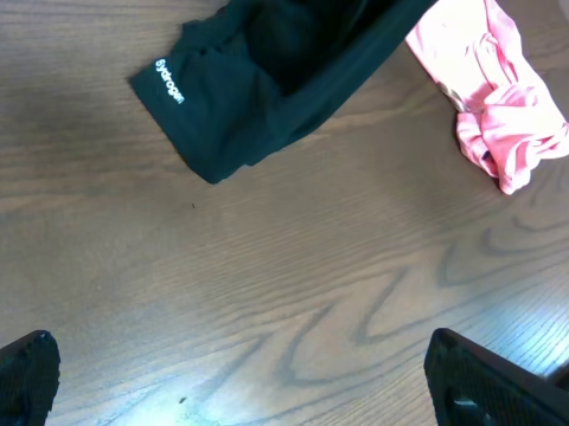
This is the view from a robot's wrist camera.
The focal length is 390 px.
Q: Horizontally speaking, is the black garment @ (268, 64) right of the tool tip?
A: yes
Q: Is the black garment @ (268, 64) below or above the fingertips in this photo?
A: above
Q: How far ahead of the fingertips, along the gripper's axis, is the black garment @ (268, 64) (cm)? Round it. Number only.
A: 39
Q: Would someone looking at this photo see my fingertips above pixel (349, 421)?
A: yes
